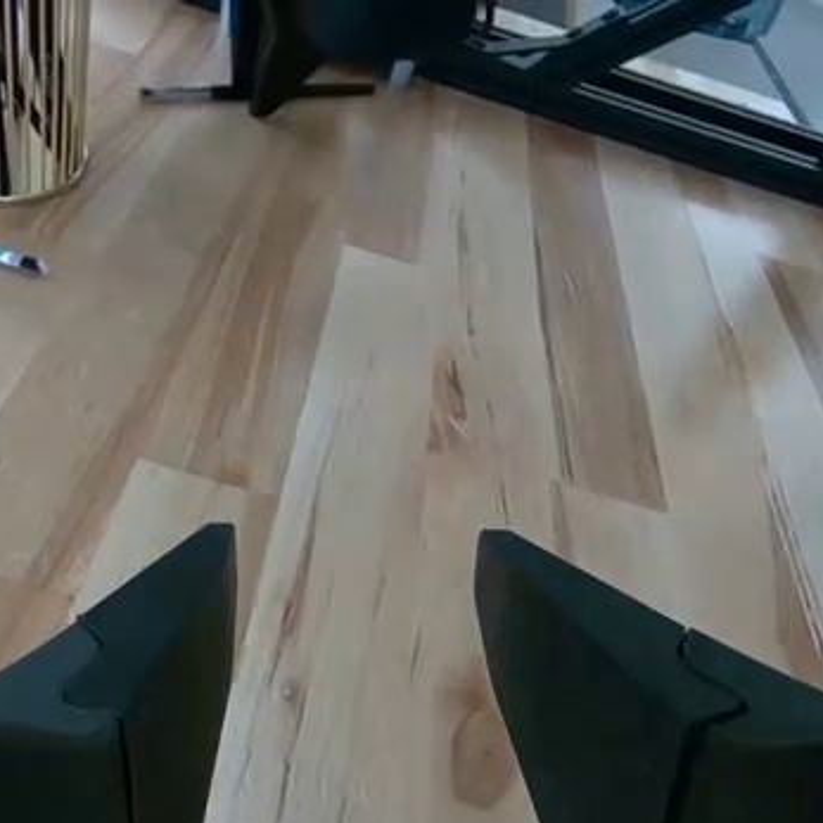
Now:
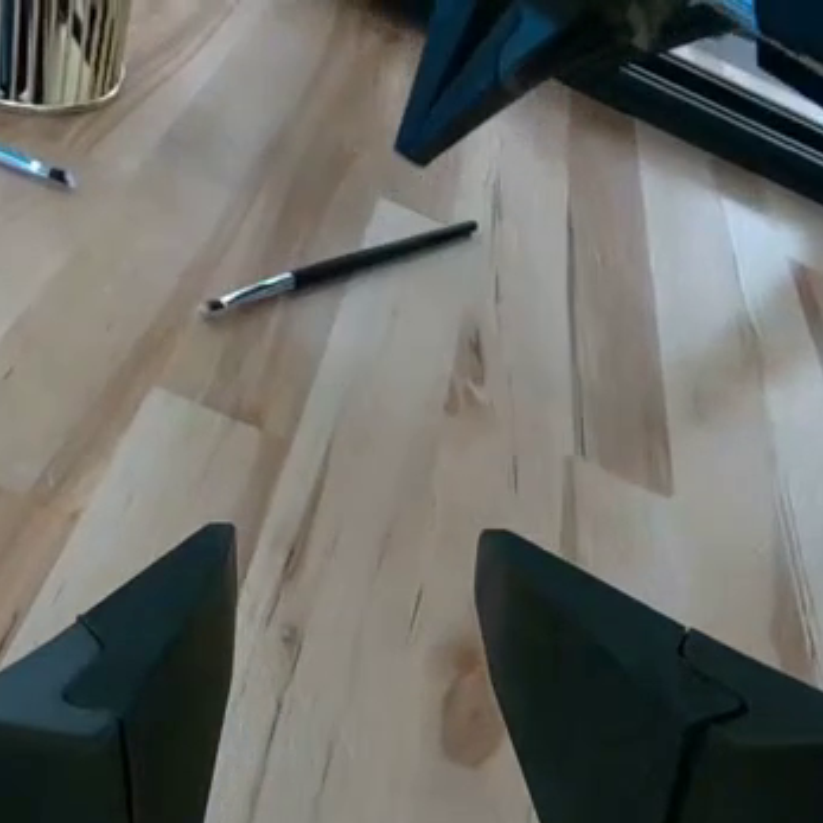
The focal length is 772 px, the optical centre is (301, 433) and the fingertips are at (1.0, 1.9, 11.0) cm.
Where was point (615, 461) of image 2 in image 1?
[604, 480]
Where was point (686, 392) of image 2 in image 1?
[669, 400]
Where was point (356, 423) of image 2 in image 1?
[341, 472]
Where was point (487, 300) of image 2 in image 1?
[461, 333]
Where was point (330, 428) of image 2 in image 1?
[316, 480]
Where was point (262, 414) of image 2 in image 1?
[247, 474]
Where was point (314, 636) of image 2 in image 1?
[316, 692]
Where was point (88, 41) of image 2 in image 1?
[48, 128]
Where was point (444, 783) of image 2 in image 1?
out of view
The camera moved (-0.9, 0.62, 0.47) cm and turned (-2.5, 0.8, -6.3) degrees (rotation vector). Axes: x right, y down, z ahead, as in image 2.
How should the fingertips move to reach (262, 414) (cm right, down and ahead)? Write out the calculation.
Same point in image 1: (247, 474)
Lens distortion: small
Without the rotation = (247, 474) rotated by (2.5, -0.8, 6.3) degrees = (234, 434)
Parallax in x = 234 - 262 = -28 px
Pixels from centre = 234 - 301 = -67 px
Depth = (focal length × move right - pixels from centre × move ahead) / parallax = (772 × (-0.9) - (-67) × 0.47) / (-28) = (-694.8 - (-31.49)) / (-28) = -663.31 / (-28) = 23.7 cm
Right of the camera = (x - centre x) × depth / focal length = (262 - 301) × 23.7 / 772 = -1.2 cm
Down from the camera = (y - centre y) × depth / focal length = (414 - 433) × 23.7 / 772 = -0.6 cm
Offset = (right, down, depth) - fingertips = (-1.2, -0.6, 23.7) - (1.0, 1.9, 11.0) = (-2.2, -2.5, 12.7) cm
Would the fingertips close on that exact spot? no
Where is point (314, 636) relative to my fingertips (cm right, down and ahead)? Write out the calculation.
Same point in image 1: (316, 692)
Lens distortion: small
Without the rotation = (316, 692) rotated by (2.5, -0.8, 6.3) degrees = (279, 655)
Parallax in x = 279 - 314 = -35 px
Pixels from centre = 279 - 301 = -22 px
Depth = (focal length × move right - pixels from centre × move ahead) / parallax = (772 × (-0.9) - (-22) × 0.47) / (-35) = (-694.8 - (-10.34)) / (-35) = -684.46 / (-35) = 19.6 cm
Right of the camera = (x - centre x) × depth / focal length = (314 - 301) × 19.6 / 772 = 0.3 cm
Down from the camera = (y - centre y) × depth / focal length = (636 - 433) × 19.6 / 772 = 5.2 cm
Offset = (right, down, depth) - fingertips = (0.3, 5.2, 19.6) - (1.0, 1.9, 11.0) = (-0.7, 3.3, 8.6) cm
Would the fingertips close on that exact spot? no
